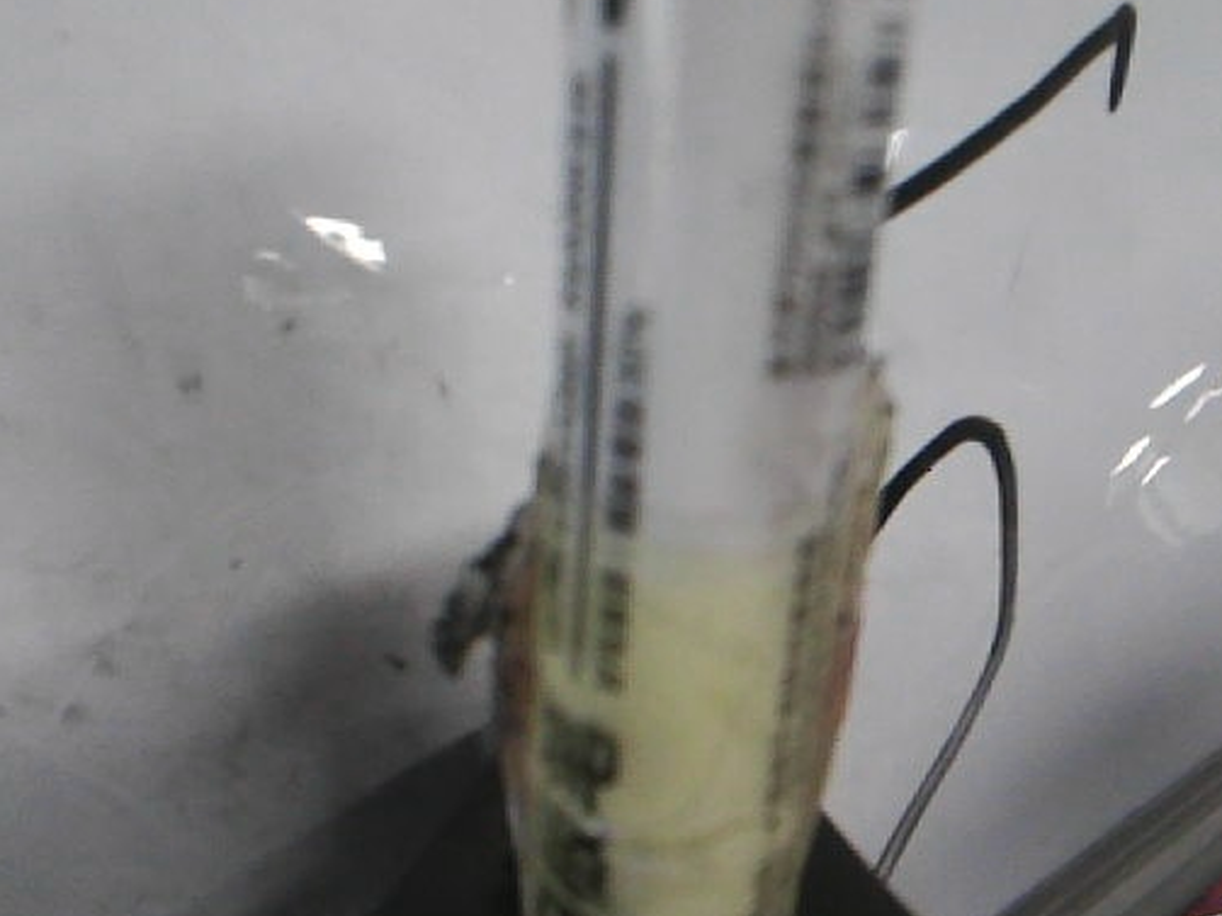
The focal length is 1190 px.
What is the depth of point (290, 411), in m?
0.099
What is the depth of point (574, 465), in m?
0.060
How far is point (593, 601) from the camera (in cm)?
6.2
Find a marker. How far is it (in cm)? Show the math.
Position in the image: (698, 533)
Edge pixels: (537, 490), (869, 515)
Size in pixels = sqrt((869 - 537)^2 + (515 - 490)^2) = 333 px
Real size: about 1.7 cm
Distance from the camera = focal length * real size / size in pixels = 1190 * 1.7 / 333 = 6.1 cm
